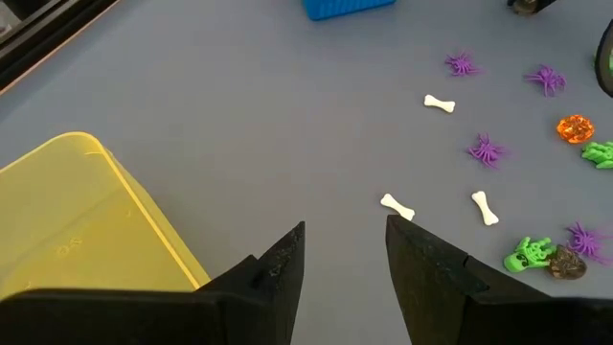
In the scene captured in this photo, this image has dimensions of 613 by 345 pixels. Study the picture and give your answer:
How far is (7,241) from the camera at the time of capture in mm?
194

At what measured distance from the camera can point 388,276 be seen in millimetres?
210

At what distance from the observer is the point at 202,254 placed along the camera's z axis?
21.4cm

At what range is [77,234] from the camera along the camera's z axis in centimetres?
21.6

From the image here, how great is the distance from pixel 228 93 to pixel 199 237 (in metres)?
0.122

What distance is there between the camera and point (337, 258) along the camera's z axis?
214 mm

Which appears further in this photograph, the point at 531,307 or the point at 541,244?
the point at 541,244

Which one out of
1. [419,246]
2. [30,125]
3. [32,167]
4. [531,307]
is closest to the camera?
[531,307]

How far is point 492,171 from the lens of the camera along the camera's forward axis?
24.0 cm

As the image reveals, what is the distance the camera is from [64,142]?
0.172 m

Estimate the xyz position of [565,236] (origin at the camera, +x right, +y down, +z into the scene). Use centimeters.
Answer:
(18.5, 4.4, 22.1)

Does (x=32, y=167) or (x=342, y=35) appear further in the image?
(x=342, y=35)

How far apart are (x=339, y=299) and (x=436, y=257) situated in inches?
5.81

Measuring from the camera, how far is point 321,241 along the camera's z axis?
21.8 cm

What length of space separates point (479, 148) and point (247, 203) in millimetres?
186

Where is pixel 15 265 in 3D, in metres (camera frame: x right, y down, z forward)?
(-0.197, 0.061, 0.206)

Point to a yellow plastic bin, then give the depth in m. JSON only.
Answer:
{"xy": [78, 225], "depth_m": 0.217}

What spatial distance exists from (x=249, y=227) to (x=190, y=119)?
10.5cm
